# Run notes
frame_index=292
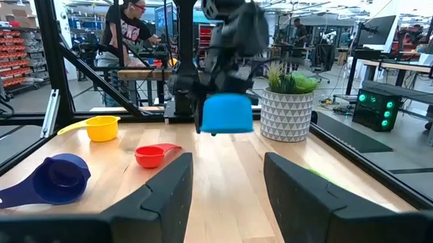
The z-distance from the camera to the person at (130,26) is 2.086 m.
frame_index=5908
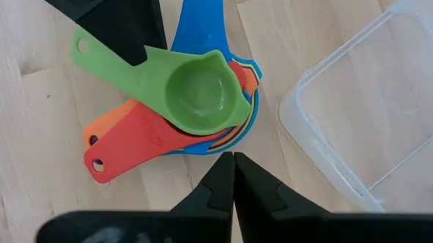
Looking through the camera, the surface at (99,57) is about 0.152 m away.
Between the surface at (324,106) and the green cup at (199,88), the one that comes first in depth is the green cup at (199,88).
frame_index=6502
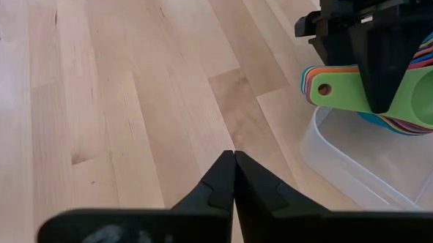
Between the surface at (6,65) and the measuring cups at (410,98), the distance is 0.482 m.
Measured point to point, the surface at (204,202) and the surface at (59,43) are 0.392 m apart.
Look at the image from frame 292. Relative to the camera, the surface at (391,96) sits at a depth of 2.957 m.
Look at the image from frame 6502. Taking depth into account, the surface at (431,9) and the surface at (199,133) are 0.220 m apart.
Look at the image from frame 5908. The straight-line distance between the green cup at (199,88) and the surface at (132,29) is 0.049 m.
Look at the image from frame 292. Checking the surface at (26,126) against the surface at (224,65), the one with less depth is the surface at (224,65).
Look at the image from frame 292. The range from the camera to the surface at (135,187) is 0.412 m.
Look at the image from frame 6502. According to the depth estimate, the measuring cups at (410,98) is 0.189 m from the camera.
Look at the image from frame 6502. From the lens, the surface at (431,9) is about 0.159 m away.
